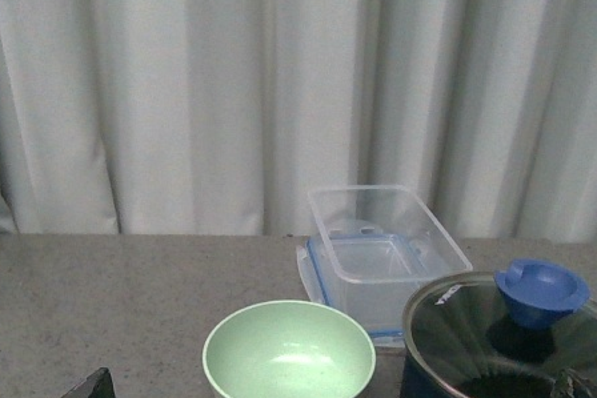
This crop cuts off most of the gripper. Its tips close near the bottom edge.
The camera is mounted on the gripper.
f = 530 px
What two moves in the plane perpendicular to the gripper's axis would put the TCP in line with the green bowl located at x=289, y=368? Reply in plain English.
The sideways and vertical offset from the gripper's axis to the green bowl located at x=289, y=368 is 0.1 centimetres to the right and 24.8 centimetres down.
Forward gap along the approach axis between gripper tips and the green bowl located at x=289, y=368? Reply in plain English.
The along-axis distance from the fingertips to the green bowl works out to 28.5 centimetres.
